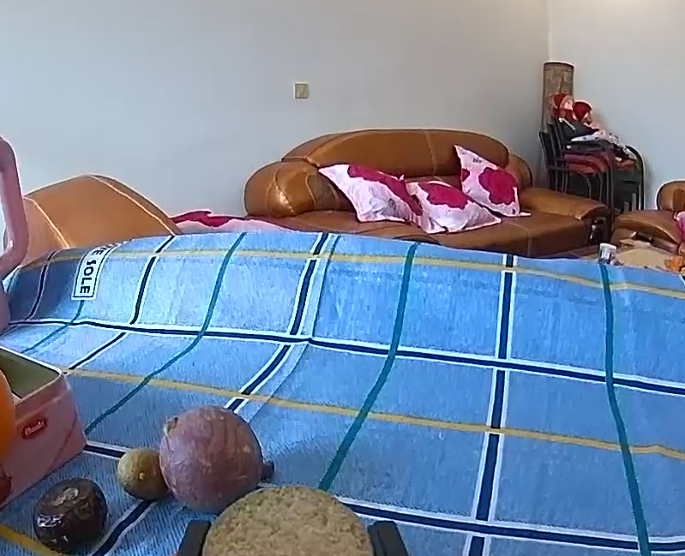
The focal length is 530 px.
camera to the blue-checked table located at (539, 409) distance pls About 0.30 metres.
Guess how far point (594, 68) is from the lens. About 3.79 metres.
Is the distance from the camera to point (40, 112) greater than the distance to point (321, 144)? No.
What's the range from the camera to point (348, 85)? About 2.95 metres.
Work out how far point (680, 91) is from the camera's viewpoint. About 3.25 metres.
At what distance from the camera does point (464, 169) appear? About 3.04 metres.
